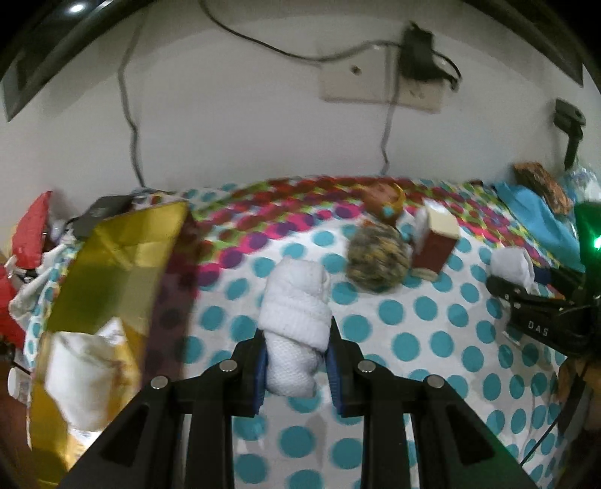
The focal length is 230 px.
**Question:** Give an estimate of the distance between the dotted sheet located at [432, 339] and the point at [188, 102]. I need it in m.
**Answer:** about 0.385 metres

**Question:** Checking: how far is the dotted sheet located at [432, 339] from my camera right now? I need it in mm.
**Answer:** about 158 millimetres

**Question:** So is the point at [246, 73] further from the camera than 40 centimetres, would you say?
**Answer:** no

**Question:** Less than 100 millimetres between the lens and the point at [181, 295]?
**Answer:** no

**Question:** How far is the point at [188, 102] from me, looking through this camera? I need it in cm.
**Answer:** about 23.2 centimetres

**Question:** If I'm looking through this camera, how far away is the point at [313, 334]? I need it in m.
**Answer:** about 0.088 metres

